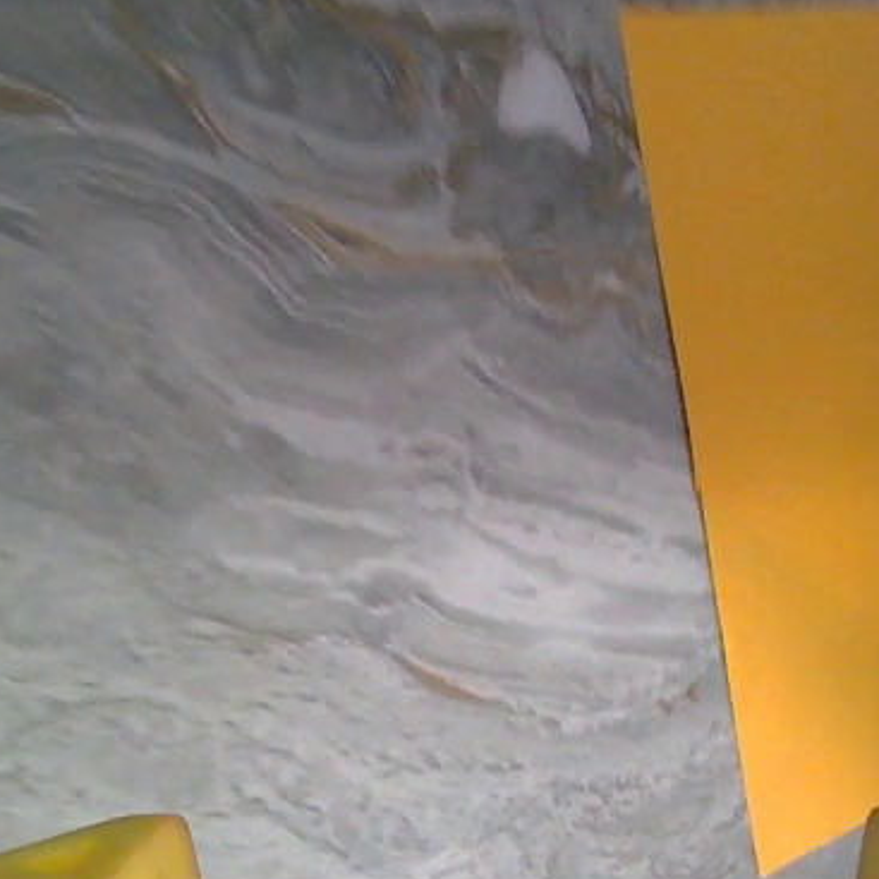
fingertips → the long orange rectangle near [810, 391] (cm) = 16.5
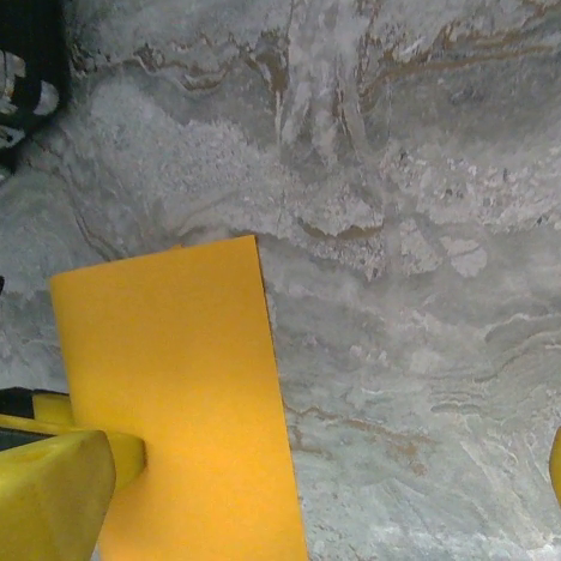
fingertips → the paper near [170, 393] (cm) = 13.2
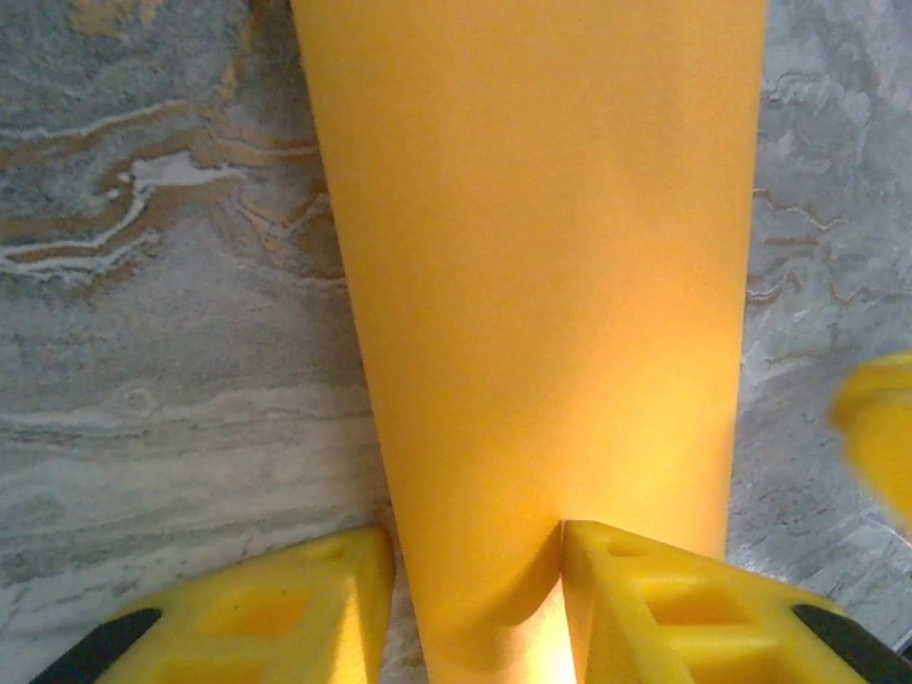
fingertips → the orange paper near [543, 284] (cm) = 4.6
